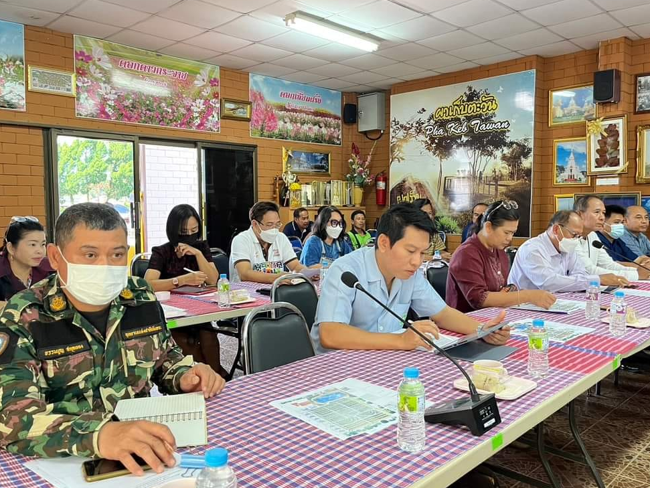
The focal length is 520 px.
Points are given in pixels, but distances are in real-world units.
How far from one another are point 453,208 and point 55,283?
6.77 m

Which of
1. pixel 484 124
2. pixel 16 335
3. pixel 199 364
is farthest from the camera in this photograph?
pixel 484 124

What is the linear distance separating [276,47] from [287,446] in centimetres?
589

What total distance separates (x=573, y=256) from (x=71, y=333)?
138 inches

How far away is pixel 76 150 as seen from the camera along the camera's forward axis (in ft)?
19.7

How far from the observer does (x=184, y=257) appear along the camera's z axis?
398 cm

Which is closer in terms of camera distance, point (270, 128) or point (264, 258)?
point (264, 258)

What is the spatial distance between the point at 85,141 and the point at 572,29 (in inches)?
220

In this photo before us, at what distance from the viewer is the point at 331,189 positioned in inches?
331

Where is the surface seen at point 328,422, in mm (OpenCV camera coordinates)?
(9, 470, 1378)

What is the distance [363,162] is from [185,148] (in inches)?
125

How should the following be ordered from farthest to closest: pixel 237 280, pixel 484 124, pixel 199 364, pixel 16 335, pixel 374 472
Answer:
pixel 484 124 → pixel 237 280 → pixel 199 364 → pixel 16 335 → pixel 374 472

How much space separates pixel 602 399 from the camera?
11.5 ft

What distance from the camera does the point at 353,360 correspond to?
197 centimetres

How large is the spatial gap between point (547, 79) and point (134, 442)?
7173 millimetres

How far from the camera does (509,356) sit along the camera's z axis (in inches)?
78.4

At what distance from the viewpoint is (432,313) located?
2474mm

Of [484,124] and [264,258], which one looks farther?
[484,124]

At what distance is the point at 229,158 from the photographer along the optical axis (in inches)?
292

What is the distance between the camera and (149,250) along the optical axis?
6.72 metres

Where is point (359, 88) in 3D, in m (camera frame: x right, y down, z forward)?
(0.56, -2.53, 8.57)

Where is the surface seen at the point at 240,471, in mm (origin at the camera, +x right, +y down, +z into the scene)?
(-180, 488, 1122)
